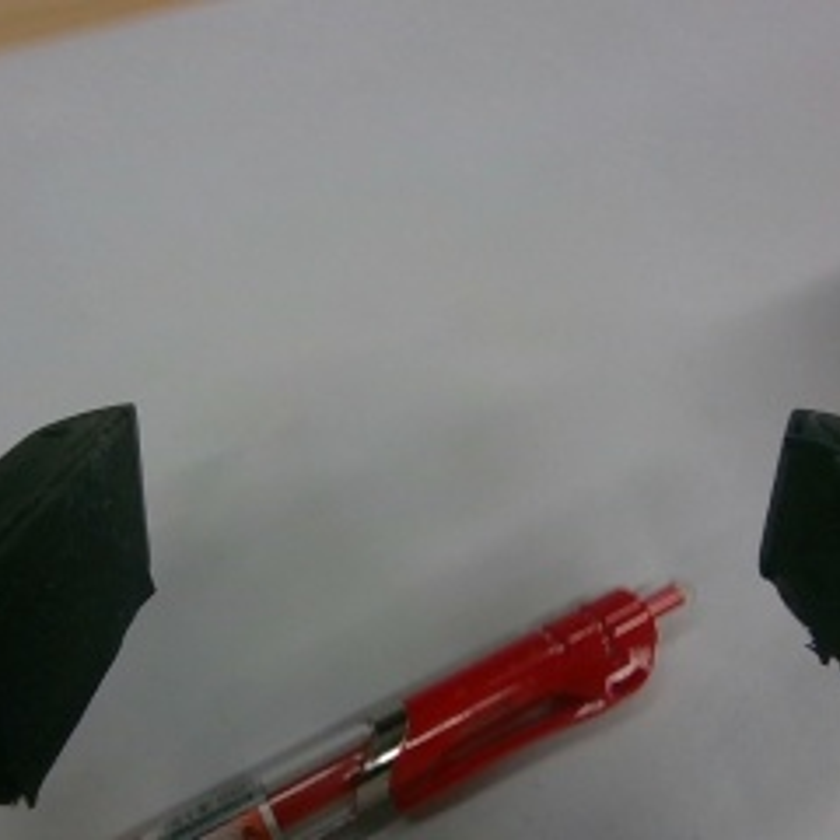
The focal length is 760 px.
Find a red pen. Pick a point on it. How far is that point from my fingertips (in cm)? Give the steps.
Where the fingertips would meet: at (449, 471), depth ≈ 11.4 cm
Red pen: at (362, 778), depth ≈ 11.3 cm
Forward = object depth − fingertip depth = 11.3 − 11.4 = -0.1 cm
Right of the fingertips ≈ -1.3 cm
Down from the fingertips ≈ 4.6 cm
Straight-line distance = √(forward² + right² + down²) = √((-0.1)² + (-1.3)² + 4.6²) = 4.8 cm
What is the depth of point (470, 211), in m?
0.19
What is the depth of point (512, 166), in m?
0.20
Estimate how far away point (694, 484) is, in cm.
15.2
